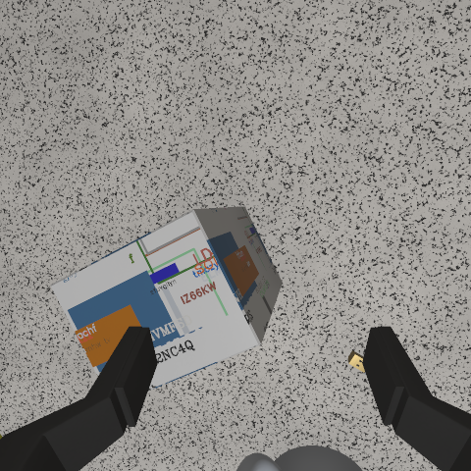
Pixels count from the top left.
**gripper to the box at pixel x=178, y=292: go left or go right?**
left

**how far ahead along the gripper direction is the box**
0.020 m

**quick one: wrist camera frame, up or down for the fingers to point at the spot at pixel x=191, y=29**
up

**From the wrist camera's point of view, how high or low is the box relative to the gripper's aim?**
0.008 m up

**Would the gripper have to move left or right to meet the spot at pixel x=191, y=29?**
left

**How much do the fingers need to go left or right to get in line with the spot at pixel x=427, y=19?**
0.101 m to the right

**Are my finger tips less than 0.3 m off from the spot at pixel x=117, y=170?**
yes

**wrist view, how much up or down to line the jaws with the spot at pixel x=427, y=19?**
0.114 m up

